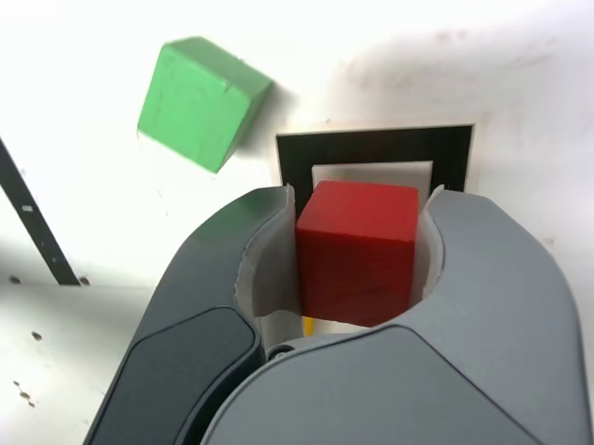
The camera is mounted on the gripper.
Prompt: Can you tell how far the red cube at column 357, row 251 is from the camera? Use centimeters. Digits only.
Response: 11.6

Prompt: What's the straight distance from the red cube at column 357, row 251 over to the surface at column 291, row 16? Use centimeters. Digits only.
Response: 11.4

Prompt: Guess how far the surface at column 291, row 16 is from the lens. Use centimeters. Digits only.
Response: 16.3

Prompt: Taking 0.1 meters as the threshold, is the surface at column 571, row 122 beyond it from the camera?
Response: yes

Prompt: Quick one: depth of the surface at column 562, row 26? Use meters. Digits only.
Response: 0.150

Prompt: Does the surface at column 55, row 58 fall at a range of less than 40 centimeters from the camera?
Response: yes

